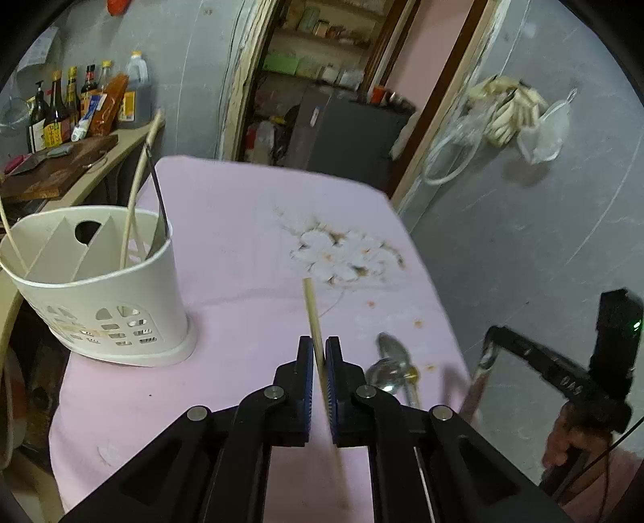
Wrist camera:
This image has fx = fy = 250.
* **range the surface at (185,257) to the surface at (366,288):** 0.24 m
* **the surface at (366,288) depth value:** 0.33 m
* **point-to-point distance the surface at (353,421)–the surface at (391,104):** 1.43 m
